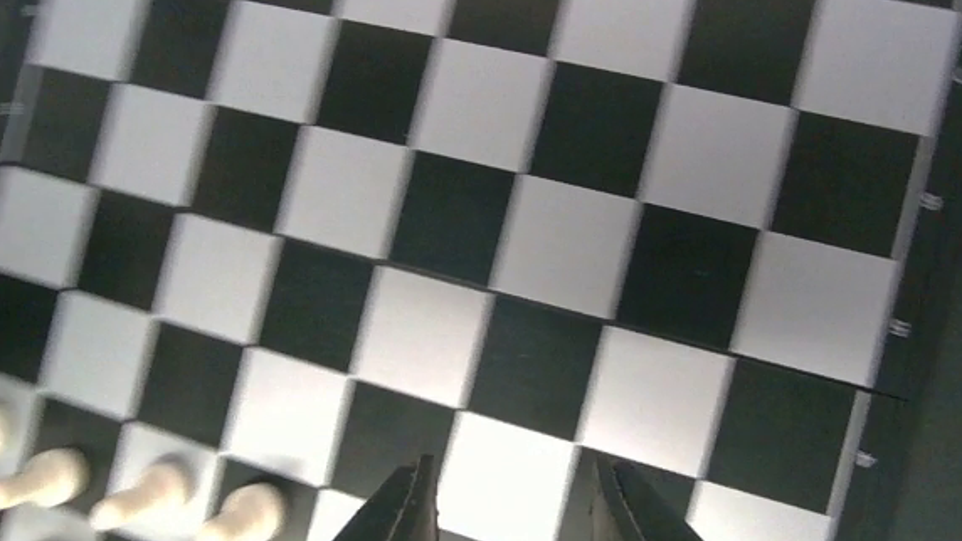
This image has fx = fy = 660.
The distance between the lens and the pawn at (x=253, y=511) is 173 millimeters.
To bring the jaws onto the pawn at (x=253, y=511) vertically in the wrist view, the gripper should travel 62 millimeters down.
